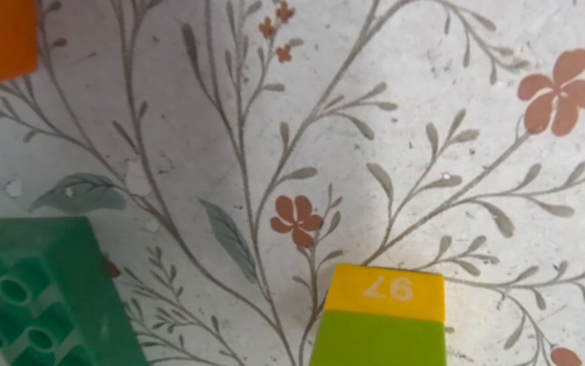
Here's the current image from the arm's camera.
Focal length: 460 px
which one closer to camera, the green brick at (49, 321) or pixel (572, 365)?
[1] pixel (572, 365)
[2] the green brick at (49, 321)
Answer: [1] pixel (572, 365)
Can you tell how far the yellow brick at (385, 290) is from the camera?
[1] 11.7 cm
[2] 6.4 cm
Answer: [1] 11.7 cm
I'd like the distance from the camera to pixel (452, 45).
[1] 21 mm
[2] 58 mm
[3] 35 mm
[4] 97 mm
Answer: [4] 97 mm
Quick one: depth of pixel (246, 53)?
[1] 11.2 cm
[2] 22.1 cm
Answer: [1] 11.2 cm
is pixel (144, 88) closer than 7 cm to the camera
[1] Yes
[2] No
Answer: [2] No
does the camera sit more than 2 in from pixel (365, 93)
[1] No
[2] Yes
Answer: [2] Yes
